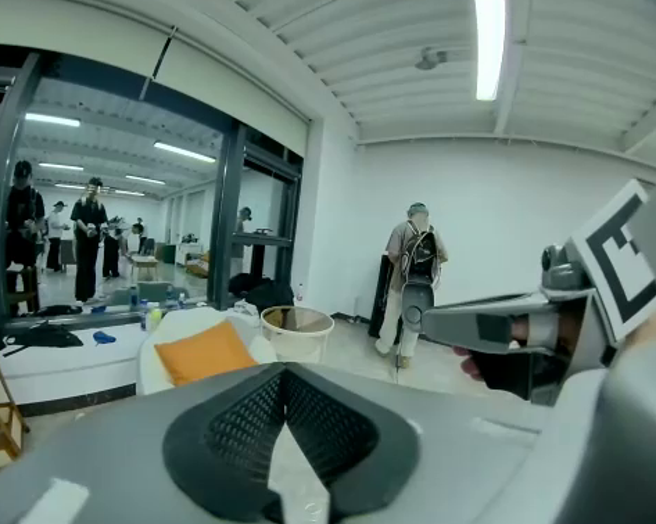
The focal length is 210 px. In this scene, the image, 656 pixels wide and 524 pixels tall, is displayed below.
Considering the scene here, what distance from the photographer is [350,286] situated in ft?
10.190

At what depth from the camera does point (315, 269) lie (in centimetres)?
238.9

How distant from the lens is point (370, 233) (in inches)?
117.22

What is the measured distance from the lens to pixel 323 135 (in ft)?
7.246

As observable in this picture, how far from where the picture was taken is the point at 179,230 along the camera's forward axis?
191.94 inches

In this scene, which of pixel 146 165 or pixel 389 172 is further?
pixel 146 165

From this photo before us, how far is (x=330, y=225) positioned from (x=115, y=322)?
231.8 centimetres

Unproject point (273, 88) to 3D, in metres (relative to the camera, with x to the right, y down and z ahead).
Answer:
(-0.458, -1.713, 1.654)

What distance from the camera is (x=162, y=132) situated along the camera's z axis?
2555 mm

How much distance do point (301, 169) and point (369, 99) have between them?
1210mm

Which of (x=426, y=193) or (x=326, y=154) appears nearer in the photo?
(x=326, y=154)

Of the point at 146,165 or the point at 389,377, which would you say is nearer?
the point at 389,377

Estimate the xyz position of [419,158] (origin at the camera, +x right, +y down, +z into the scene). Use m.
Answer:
(1.278, -1.390, 2.660)

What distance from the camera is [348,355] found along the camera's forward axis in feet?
6.779

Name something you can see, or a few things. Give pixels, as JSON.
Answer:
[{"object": "ceiling strip light", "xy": [487, 36]}]

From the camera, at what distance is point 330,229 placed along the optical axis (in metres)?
2.547

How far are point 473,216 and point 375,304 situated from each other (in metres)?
1.653

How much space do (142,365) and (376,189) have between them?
3130mm
